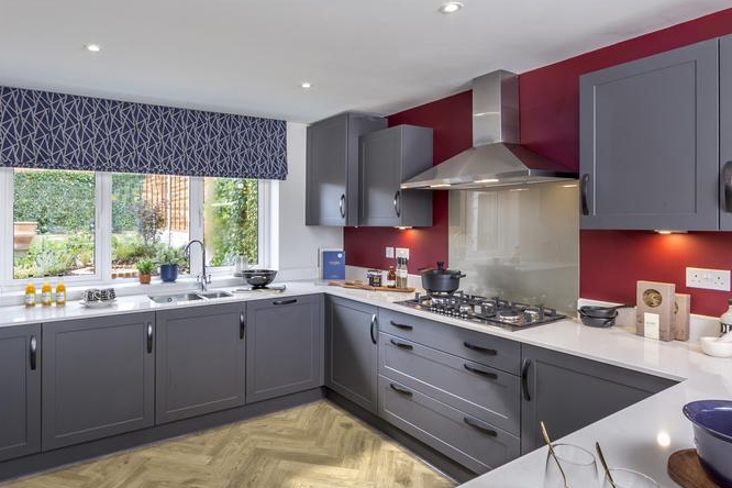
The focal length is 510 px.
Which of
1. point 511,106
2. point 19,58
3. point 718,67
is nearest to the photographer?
point 718,67

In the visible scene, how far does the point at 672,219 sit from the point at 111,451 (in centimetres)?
328

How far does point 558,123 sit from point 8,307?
3607mm

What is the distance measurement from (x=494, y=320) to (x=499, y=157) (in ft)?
3.05

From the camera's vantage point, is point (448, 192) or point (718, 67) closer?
point (718, 67)

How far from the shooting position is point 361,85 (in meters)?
3.53

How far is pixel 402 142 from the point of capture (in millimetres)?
3847

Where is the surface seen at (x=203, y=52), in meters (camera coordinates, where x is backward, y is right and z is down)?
(-2.78, -0.89, -1.03)

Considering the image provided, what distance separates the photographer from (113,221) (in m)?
3.74

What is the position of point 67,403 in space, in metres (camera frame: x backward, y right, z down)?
(-2.76, -1.78, 0.95)

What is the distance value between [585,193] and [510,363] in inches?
35.7

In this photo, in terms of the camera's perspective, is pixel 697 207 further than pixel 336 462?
No

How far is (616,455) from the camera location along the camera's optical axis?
1245 mm

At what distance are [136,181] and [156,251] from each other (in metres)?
0.56

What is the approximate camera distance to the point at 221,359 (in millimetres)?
3441

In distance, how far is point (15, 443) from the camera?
2.57m

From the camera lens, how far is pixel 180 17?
2340 millimetres

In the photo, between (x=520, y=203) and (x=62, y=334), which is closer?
(x=62, y=334)

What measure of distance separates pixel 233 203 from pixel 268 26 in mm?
2147

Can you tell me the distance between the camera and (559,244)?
316cm

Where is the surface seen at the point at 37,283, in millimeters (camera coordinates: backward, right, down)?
(-3370, -2344, 276)

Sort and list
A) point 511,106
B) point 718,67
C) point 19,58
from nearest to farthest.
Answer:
1. point 718,67
2. point 19,58
3. point 511,106

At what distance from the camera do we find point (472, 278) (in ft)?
12.1
